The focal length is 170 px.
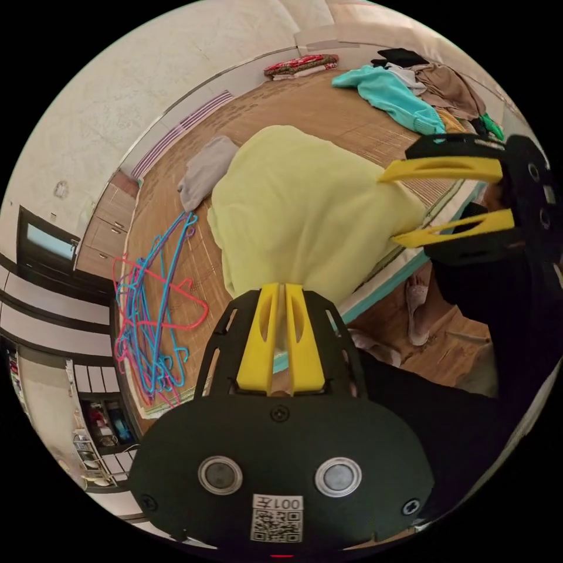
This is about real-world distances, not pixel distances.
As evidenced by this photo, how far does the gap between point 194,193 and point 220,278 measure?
0.949 feet

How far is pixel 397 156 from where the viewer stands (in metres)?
0.215

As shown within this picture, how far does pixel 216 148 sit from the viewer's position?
421 mm

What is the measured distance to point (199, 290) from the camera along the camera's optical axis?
30.7cm

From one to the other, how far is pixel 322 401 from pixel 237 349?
45mm

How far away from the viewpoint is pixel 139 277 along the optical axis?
1.094 ft

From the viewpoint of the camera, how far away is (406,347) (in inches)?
22.84

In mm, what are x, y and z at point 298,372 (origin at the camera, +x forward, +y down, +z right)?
(66, 38, 6)

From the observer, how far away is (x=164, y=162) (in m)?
0.886

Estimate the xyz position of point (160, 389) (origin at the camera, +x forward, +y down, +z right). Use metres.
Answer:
(0.268, 0.236, -0.284)

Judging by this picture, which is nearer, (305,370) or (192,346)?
(305,370)

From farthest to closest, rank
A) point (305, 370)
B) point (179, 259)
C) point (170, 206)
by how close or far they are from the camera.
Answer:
point (170, 206)
point (179, 259)
point (305, 370)

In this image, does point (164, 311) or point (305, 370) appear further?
point (164, 311)

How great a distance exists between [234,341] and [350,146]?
410mm

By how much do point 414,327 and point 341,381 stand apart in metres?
0.728

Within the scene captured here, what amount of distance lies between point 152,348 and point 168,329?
64 mm

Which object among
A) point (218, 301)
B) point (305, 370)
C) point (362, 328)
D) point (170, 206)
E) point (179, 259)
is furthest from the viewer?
point (362, 328)

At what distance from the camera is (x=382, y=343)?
62.6cm

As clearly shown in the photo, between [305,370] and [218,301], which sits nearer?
[305,370]

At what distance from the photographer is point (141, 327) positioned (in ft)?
1.075

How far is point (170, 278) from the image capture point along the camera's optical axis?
0.317 metres

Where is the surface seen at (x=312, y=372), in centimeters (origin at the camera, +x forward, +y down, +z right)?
(6.6, 3.8, 1.2)

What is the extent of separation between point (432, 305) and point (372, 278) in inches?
16.48
